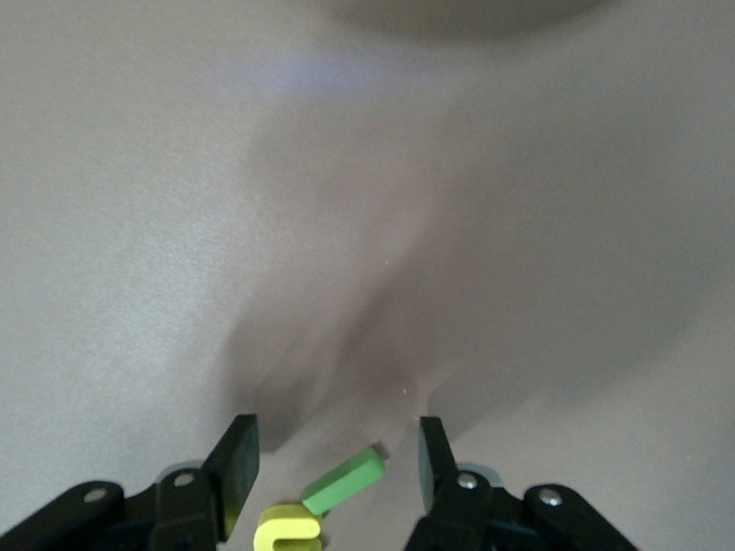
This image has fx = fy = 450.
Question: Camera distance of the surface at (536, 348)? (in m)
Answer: 0.157

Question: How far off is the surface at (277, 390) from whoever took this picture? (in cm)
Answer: 15.6

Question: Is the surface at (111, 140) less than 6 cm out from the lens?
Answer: no

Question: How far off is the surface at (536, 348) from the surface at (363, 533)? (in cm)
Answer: 9.6

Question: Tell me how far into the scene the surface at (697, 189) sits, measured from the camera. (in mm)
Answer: 147

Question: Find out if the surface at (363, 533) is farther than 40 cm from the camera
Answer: no

